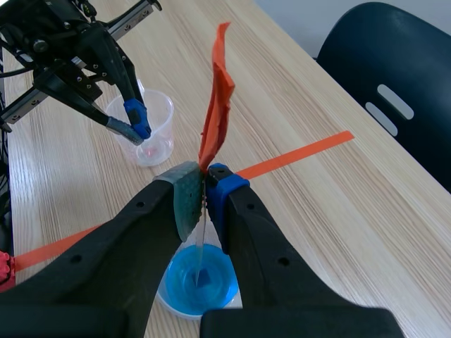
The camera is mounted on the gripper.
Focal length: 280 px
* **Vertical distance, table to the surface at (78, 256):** 29.6 centimeters.
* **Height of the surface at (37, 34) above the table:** 24.1 centimeters.
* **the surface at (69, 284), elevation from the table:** 30.1 centimeters.
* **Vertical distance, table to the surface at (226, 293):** 2.2 centimeters.
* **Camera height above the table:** 36.3 centimeters.
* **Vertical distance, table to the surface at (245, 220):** 28.7 centimeters.
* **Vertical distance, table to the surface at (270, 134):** 0.0 centimeters.
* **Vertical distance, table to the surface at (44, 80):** 22.4 centimeters.
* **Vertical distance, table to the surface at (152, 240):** 27.8 centimeters.
